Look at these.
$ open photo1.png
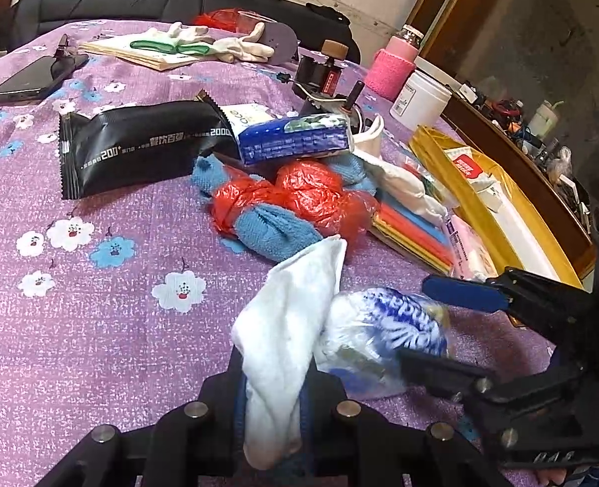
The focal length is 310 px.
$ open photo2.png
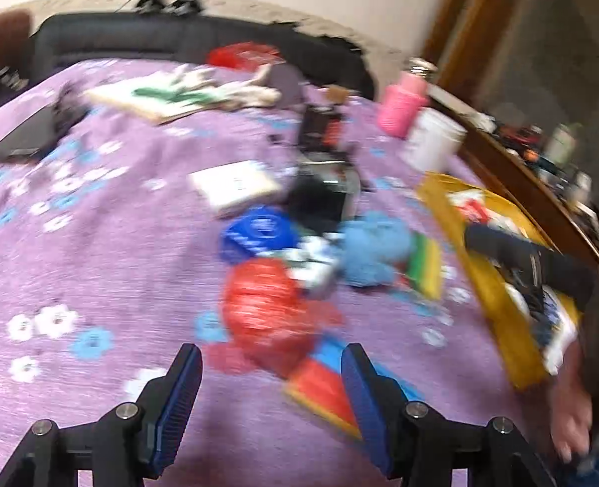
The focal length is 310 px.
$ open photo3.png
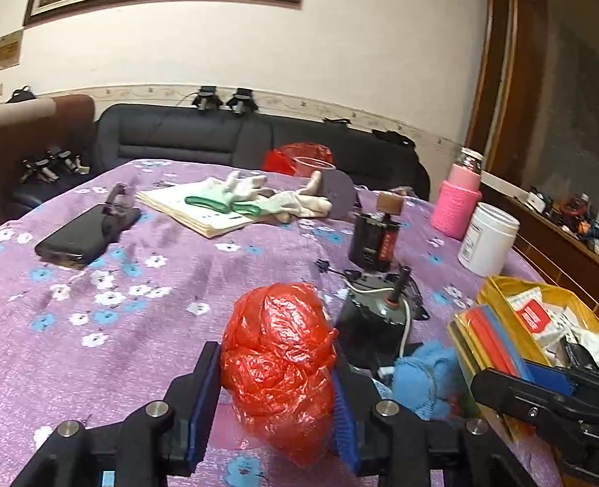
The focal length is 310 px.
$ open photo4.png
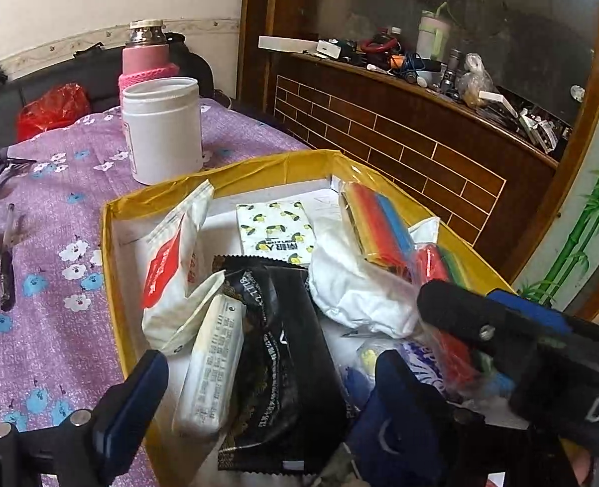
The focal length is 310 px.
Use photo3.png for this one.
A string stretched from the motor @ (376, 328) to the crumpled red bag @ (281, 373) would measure 13.4 centimetres.
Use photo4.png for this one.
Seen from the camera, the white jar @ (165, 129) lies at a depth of 26.5 centimetres.
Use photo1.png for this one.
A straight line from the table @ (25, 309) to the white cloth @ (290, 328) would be 12.0 centimetres long.
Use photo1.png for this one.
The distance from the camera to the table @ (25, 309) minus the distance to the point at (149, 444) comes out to 3.3 centimetres.
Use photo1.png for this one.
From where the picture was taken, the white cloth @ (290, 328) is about 10.5 centimetres away.
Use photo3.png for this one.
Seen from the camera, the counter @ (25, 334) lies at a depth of 15.8 centimetres.
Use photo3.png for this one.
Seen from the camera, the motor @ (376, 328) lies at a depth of 21.1 centimetres.
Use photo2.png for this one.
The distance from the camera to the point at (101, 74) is 42.4 centimetres.
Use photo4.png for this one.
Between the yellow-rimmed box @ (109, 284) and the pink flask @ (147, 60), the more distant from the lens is the pink flask.
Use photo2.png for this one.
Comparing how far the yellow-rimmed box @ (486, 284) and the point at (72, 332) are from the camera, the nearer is the point at (72, 332).
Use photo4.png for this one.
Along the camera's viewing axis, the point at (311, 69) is 97.5 centimetres out.
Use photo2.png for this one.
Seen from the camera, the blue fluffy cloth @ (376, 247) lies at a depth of 21.7 centimetres.
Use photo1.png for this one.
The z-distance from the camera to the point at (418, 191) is 22.3 centimetres.
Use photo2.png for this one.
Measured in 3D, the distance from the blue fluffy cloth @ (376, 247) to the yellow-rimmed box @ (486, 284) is 16.1 centimetres.
